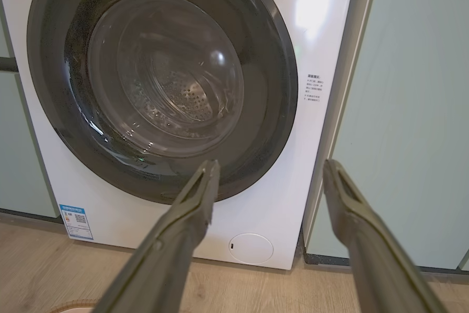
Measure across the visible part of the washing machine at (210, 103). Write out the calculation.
Real size ≈ 59.6 cm
Opposite edges: (27, 103), (327, 103)
Size in the image = 327 - 27 = 300 px
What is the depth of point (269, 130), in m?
0.472
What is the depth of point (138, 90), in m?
0.510
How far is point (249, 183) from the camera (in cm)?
50.9
